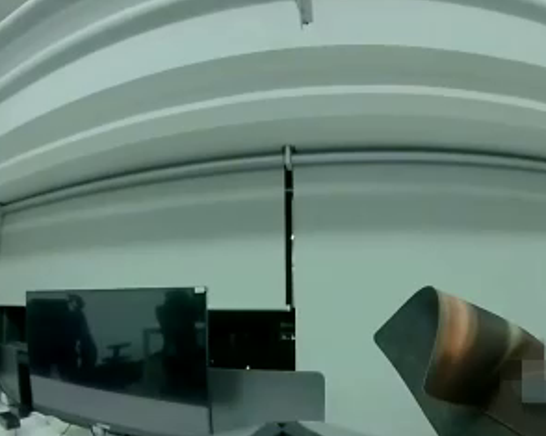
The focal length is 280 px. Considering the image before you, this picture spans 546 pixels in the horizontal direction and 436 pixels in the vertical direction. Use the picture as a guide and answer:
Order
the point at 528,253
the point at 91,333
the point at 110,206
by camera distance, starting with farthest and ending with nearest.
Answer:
the point at 110,206
the point at 528,253
the point at 91,333

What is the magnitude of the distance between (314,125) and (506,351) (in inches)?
36.96

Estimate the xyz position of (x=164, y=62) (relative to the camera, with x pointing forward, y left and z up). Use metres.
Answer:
(1.018, 0.403, 0.608)

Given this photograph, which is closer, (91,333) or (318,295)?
(91,333)

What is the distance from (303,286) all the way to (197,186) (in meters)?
0.615

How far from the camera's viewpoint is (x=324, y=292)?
973 millimetres

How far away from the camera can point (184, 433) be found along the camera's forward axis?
49.8cm

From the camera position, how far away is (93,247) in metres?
1.207

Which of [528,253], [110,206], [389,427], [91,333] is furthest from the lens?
[110,206]

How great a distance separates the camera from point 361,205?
1.057m

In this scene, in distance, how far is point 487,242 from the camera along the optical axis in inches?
36.68

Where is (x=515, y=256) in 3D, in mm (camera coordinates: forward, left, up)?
(893, -944, -103)

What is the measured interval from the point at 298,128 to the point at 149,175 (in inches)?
26.70

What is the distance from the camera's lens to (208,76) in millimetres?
1049

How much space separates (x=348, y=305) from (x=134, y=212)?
99.9 centimetres

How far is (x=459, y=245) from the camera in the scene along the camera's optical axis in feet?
3.099

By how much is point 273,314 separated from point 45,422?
939mm

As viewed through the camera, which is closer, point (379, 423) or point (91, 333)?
point (91, 333)

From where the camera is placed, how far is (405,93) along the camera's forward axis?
95.1 cm

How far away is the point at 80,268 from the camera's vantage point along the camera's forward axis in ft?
3.895

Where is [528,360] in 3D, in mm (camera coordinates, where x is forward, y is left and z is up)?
(183, -241, -118)

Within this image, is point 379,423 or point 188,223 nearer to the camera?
point 379,423

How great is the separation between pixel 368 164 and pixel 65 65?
1228 mm
